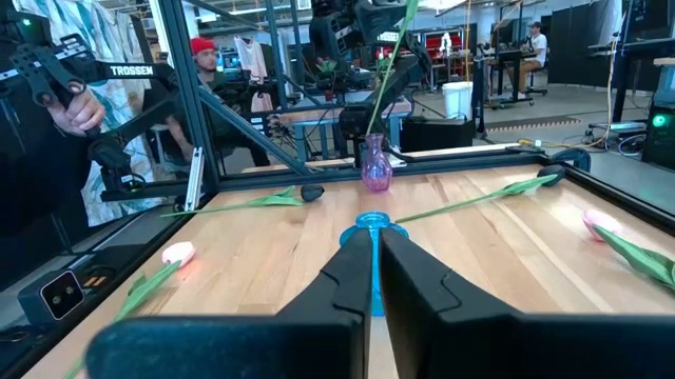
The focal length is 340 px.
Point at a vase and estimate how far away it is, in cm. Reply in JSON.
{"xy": [375, 167], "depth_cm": 66.4}
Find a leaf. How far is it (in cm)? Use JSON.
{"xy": [650, 263], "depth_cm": 35.6}
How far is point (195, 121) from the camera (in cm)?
74.3
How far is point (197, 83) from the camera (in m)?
0.724
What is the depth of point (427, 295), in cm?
6.4
